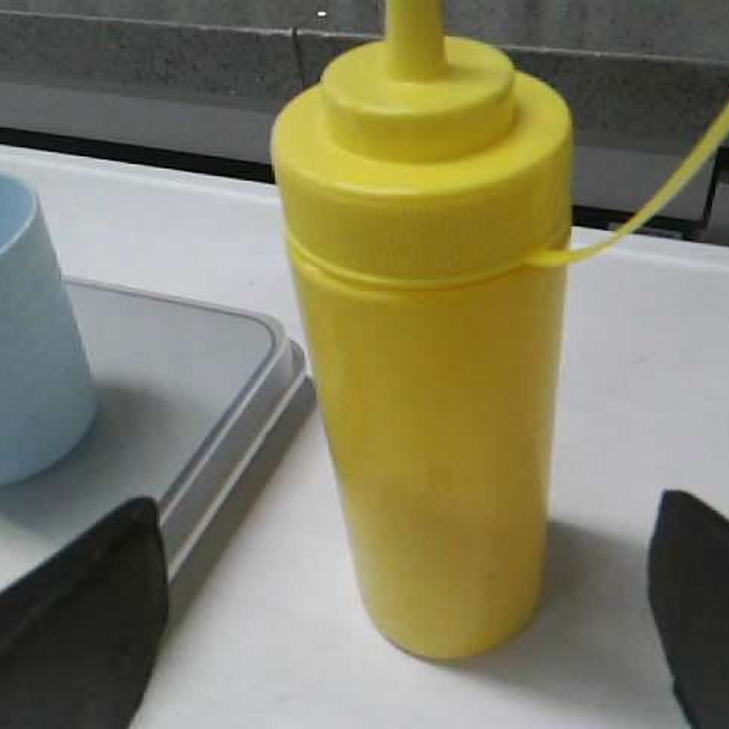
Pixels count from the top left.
> To reach the bottle, does the gripper need to move down or up in the image?
Up.
> Against the cup, is the bottle farther from or nearer to the camera? Reply farther or closer.
Closer.
> The cup doesn't move. Which way, right or left, does the bottle need to travel in the image to reach it?
Left.
